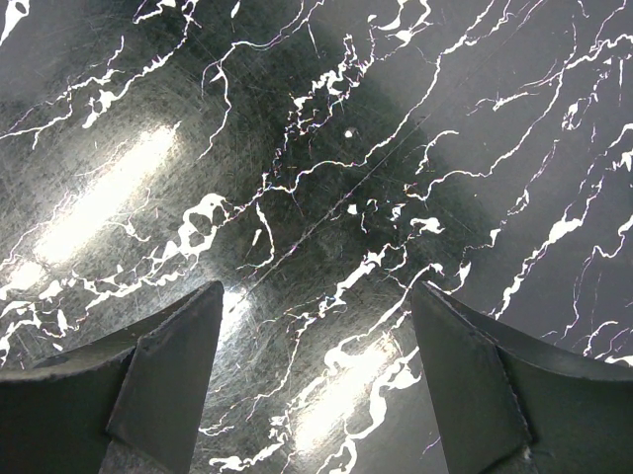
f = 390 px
How far is the spot at pixel (281,345) from where the picture was taken? Answer in centimeters. Leave out the unit.
25.8
Depth of the spot at pixel (393,330) from the viewer? Answer in centimeters. Leave out the unit.
26.7
Let me know the depth of the spot at pixel (496,163). Answer in centimeters. Leave out the unit.
26.7
Say the depth of the spot at pixel (64,331). Answer in centimeters. Leave out the unit.
24.0
Find the distance between the spot at pixel (262,182) and the spot at pixel (496,163). Answer in centimeters. Leave out the unit.
16.0
Please determine how far apart the spot at pixel (64,331) and the spot at pixel (393,330) are. Answer in centimeters. Leave out the unit.
21.2
